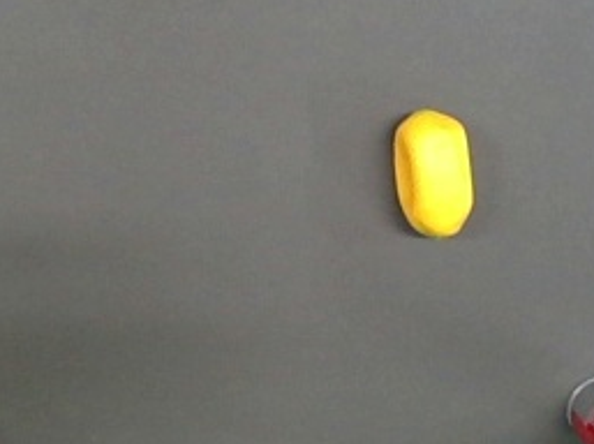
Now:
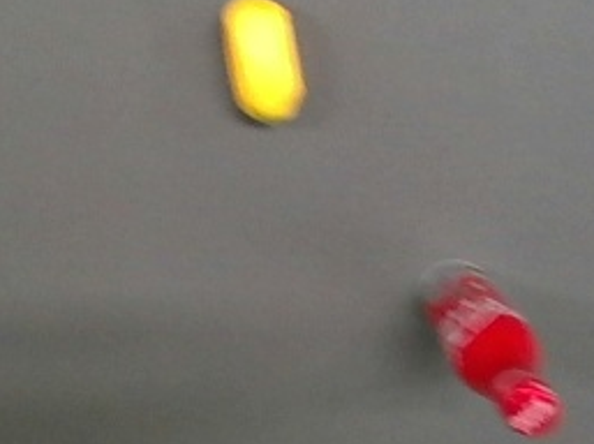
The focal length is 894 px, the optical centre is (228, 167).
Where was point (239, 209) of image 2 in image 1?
[392, 317]
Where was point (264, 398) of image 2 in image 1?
out of view
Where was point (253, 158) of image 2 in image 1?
[410, 268]
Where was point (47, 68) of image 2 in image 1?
[205, 169]
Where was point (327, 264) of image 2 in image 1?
[477, 375]
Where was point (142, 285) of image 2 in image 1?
[287, 389]
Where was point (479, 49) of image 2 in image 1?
out of view
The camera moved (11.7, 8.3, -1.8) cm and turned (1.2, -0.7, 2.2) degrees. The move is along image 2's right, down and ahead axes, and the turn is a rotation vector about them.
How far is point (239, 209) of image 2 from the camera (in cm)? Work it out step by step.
In image 1: (392, 317)
Lens distortion: small
Corrected for the turn = (392, 317) rotated by (-1.2, 0.7, -2.2) degrees = (410, 330)
Disparity in x = 410 - 239 = 171 px
Pixels from centre = 410 - 228 = 182 px
Depth = (focal length * move right - pixels from centre * move ahead) / disparity = (894 * 11.7 - 182 * (-1.8)) / 171 = (10459.8 - (-327.6)) / 171 = 10787.4 / 171 = 63.1 cm
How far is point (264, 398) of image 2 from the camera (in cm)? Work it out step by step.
In image 1: out of view, so can't triangulate
Depth by eye ≈ 65.4 cm
